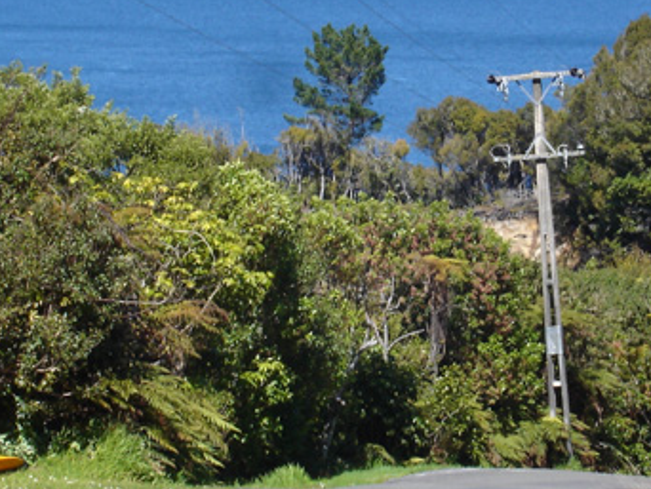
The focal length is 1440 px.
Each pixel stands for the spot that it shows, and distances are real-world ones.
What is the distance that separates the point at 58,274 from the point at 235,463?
7.44 meters

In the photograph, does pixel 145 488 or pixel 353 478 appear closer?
pixel 145 488

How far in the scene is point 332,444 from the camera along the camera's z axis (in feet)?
101

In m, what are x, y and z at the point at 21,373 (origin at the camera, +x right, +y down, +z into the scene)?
(-3.67, 1.56, 17.78)

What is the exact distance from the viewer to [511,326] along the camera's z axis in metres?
37.3

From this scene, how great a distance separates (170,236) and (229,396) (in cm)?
279

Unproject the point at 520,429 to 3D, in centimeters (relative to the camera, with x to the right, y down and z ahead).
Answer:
(487, 460, 3601)

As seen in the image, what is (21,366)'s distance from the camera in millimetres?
17756

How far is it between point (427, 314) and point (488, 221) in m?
26.7

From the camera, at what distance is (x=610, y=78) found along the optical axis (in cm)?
6128

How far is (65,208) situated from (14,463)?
11.7 feet

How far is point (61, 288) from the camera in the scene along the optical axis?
1807 centimetres

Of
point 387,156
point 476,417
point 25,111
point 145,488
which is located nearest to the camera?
point 145,488

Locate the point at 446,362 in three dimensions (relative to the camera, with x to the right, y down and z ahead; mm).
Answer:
(3074, 2991, 36676)

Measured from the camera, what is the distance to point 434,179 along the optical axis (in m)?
70.6

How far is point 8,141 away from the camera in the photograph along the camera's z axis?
19666 mm

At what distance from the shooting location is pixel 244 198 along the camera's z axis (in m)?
23.7

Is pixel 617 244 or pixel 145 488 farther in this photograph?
pixel 617 244

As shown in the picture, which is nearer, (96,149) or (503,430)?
(96,149)

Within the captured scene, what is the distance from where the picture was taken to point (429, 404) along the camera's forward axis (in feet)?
111

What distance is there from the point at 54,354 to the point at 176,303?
10.8ft

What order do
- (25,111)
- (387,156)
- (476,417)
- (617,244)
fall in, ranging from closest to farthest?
(25,111), (476,417), (617,244), (387,156)

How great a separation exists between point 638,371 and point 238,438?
7087mm
